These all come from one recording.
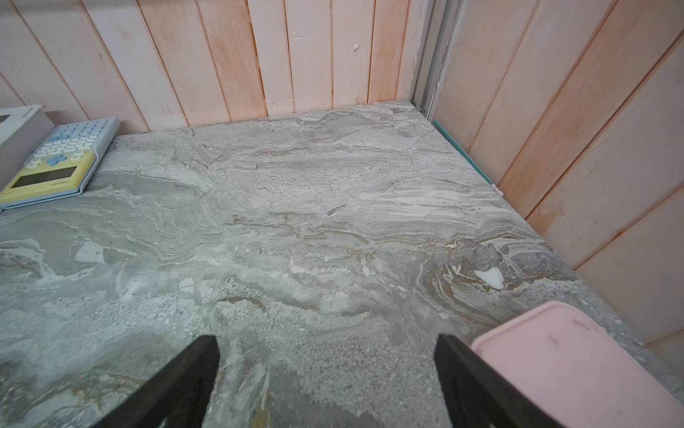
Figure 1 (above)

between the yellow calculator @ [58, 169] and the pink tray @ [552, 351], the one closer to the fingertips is the pink tray.
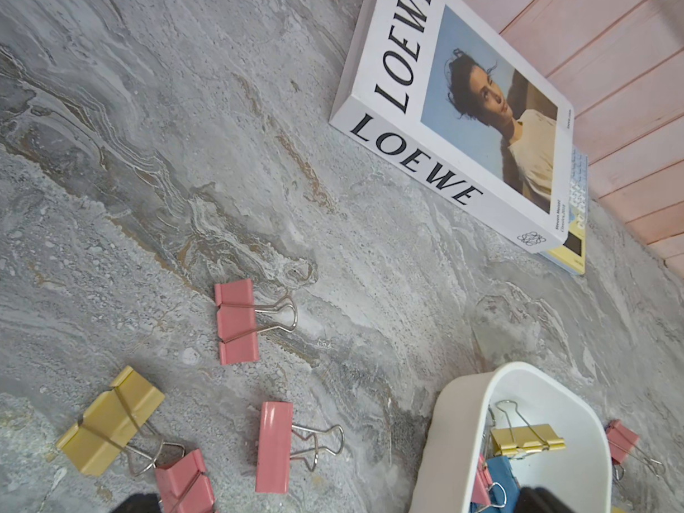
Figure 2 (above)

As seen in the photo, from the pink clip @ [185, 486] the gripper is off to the right.
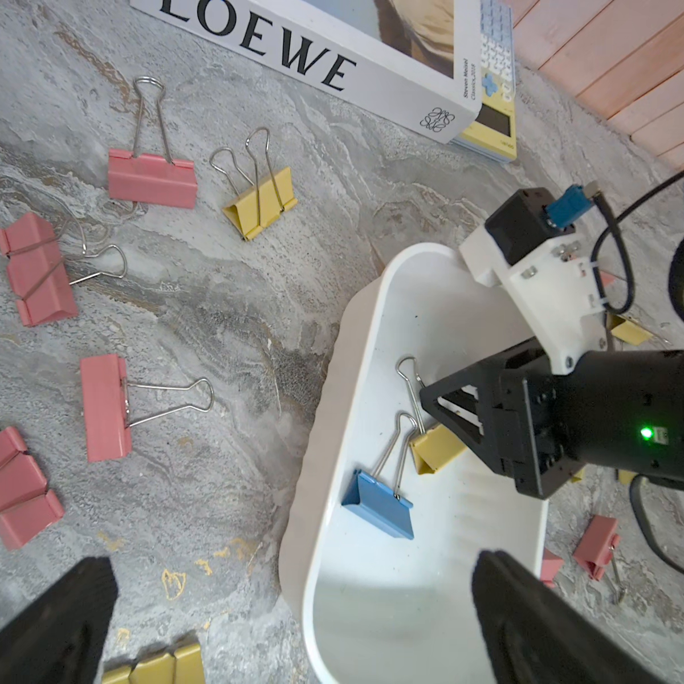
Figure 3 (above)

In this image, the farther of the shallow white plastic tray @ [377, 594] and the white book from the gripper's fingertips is the white book.
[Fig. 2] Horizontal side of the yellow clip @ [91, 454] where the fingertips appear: right
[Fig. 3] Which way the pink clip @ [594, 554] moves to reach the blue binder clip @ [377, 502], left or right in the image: left.
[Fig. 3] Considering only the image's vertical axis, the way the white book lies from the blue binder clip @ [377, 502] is up.
